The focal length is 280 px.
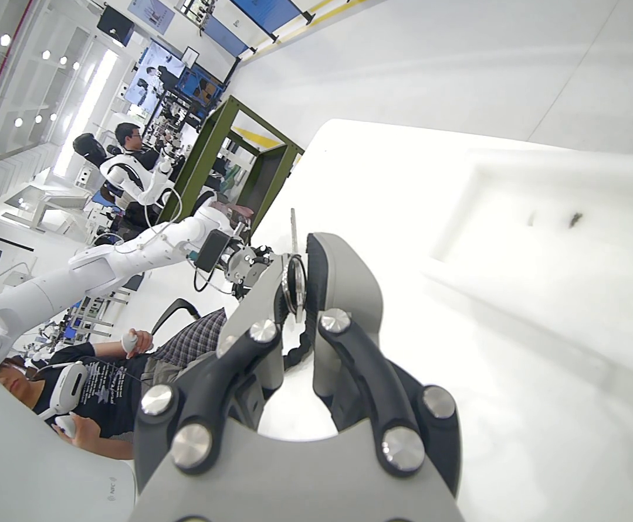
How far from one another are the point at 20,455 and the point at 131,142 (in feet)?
8.166

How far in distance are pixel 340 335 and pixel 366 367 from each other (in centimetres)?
1.2

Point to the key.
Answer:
(295, 232)

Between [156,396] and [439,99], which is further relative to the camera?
[439,99]

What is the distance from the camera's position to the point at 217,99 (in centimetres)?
464.1

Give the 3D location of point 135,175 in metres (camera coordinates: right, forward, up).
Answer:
(-1.387, 2.052, 0.654)

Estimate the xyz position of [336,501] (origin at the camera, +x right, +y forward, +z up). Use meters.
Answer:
(0.004, 0.054, -0.047)

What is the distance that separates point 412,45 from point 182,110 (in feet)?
13.314

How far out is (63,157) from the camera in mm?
4635

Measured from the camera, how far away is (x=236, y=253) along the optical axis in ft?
1.767

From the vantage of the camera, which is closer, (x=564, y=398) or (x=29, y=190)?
(x=564, y=398)

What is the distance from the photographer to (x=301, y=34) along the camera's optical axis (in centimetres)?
327.2

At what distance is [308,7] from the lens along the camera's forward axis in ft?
9.993

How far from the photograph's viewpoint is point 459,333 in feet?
1.046

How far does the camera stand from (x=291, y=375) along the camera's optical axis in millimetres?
500

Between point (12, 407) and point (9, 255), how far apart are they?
5.823 metres

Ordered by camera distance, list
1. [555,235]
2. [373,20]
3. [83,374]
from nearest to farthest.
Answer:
[555,235]
[83,374]
[373,20]

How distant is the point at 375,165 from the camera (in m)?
0.534
